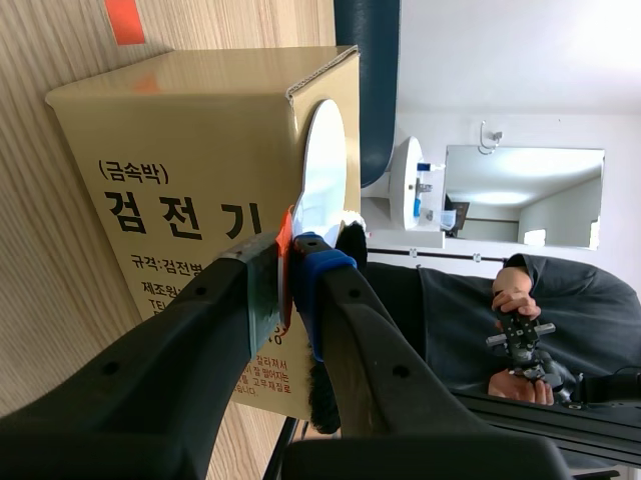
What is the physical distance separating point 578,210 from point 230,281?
9.751 feet

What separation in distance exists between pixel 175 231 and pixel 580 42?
212.4 centimetres

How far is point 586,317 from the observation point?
0.98 meters

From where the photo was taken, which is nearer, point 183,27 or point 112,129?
point 112,129

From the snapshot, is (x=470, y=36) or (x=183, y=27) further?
(x=470, y=36)

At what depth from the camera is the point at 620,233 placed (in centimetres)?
230.7

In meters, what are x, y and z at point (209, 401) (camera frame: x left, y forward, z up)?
(0.023, 0.078, -0.033)

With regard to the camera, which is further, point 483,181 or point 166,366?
point 483,181

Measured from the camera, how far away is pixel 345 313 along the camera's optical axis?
0.08 m

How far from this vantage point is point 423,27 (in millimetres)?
1737

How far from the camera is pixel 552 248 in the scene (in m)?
2.55

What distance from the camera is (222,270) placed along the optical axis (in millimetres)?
87

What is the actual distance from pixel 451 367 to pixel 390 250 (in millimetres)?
1189

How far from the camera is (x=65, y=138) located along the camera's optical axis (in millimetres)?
161

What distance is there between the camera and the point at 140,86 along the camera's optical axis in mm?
145

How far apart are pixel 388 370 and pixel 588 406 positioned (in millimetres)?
1041

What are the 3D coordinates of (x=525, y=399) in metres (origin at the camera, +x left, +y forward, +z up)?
(-0.422, 0.821, -0.344)
